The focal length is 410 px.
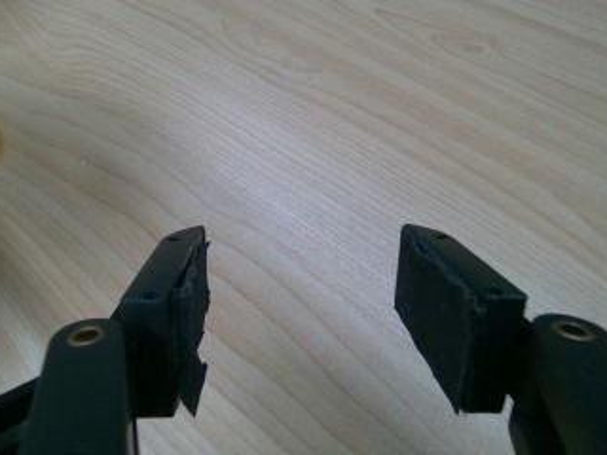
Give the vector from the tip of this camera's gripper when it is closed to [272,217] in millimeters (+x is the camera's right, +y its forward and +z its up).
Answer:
(-13, 70, 11)

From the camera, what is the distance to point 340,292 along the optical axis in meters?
0.166

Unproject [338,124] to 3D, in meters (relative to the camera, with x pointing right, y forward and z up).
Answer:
(0.017, 0.208, 0.052)

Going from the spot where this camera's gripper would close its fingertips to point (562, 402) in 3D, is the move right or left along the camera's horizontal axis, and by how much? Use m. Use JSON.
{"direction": "right", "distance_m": 0.035}

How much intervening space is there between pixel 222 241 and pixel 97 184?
72 millimetres

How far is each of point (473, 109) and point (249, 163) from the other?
0.373ft

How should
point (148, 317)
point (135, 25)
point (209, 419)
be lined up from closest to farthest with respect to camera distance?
point (148, 317) < point (209, 419) < point (135, 25)

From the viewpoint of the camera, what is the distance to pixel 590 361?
0.203 ft

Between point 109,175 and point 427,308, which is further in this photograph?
point 109,175

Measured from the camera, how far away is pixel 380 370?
0.499ft

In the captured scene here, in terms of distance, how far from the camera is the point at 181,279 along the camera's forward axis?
0.251 ft

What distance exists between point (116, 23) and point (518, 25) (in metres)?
0.240

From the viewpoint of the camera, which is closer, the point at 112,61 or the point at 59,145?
the point at 59,145

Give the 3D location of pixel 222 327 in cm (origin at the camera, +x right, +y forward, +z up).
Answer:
(-3.2, 16.0, -3.9)

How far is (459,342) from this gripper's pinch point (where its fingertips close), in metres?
0.049

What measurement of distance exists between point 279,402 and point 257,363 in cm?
1.6

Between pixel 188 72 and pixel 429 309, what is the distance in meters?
0.199

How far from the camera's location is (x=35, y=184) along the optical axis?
0.635 feet

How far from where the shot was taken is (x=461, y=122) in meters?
0.206

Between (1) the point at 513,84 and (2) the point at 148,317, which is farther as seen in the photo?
(1) the point at 513,84

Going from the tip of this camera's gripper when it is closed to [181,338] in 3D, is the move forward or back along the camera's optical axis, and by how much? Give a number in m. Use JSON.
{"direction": "back", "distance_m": 0.040}

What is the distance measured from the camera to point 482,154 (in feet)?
0.645

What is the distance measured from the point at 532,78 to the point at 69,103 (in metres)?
0.247

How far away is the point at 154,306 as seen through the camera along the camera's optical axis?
0.214 ft

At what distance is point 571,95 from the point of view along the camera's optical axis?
0.212 meters

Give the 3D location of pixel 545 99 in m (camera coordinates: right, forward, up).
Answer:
(0.118, 0.212, 0.063)

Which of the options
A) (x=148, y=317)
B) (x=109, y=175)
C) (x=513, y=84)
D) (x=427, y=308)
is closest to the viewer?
(x=148, y=317)
